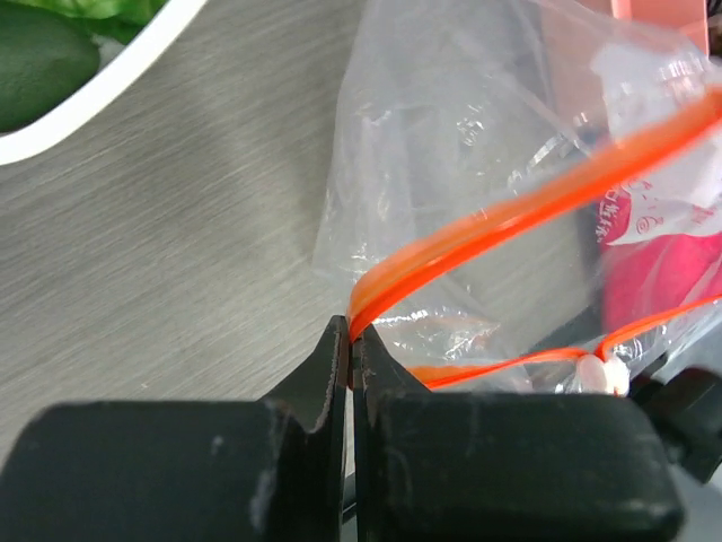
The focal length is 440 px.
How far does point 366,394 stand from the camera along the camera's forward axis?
8.5cm

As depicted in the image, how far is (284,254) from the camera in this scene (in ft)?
1.150

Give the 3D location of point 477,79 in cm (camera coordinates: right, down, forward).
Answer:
(10.1, -16.9, 38.3)

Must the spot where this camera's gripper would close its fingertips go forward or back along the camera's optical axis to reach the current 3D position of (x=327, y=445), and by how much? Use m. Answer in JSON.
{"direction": "back", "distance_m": 0.104}

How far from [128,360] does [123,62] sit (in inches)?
8.17

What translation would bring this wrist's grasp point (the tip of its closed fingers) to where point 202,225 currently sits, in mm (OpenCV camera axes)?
(-114, -54, 177)

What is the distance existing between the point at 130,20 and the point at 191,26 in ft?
0.245

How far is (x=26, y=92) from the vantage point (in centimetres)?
20.3

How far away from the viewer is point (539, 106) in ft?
1.333

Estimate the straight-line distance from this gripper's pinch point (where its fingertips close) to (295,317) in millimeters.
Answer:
220

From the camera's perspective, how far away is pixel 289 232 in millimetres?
349

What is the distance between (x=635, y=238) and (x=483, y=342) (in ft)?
0.593

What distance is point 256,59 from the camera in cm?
31.8

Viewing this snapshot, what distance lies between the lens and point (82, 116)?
216 mm

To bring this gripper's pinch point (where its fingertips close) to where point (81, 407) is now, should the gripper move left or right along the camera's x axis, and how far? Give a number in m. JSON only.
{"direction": "left", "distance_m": 0.018}

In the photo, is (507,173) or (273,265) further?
(507,173)

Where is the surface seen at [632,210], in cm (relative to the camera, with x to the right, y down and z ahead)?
(25.7, -6.0, 41.7)

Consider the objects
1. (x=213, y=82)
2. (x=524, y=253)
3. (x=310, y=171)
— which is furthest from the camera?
(x=524, y=253)

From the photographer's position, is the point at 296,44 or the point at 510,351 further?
the point at 510,351

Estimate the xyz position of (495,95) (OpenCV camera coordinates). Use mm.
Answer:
(119, -158, 392)

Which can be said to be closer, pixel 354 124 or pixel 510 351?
pixel 354 124

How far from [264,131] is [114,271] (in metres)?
0.147

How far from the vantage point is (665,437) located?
36.8 cm

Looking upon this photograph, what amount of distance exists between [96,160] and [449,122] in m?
0.274

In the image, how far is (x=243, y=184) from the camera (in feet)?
1.084

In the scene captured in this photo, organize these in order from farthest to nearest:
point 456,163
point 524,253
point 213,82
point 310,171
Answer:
point 524,253, point 456,163, point 310,171, point 213,82
